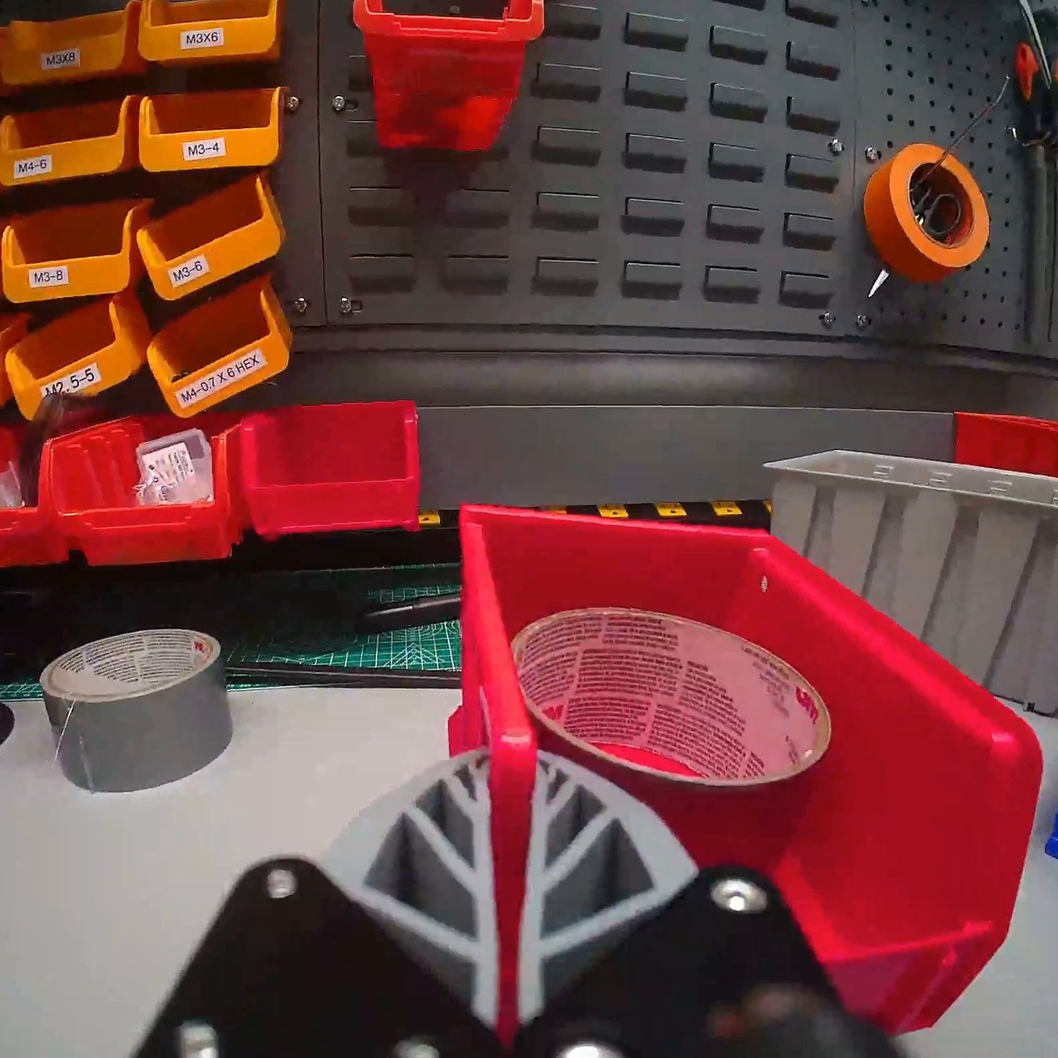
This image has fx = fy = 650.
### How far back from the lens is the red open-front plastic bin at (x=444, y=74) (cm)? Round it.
33

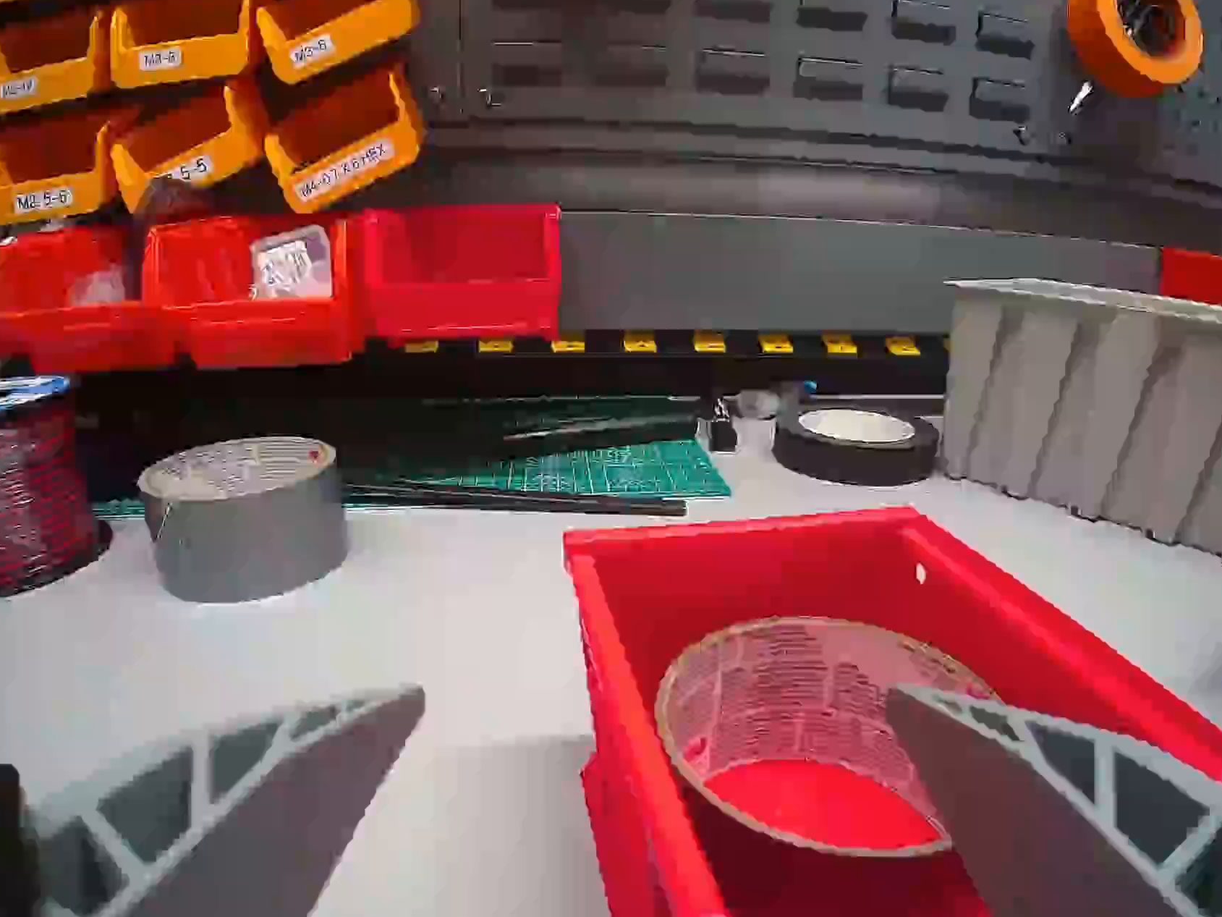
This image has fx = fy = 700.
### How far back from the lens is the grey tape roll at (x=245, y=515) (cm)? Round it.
28

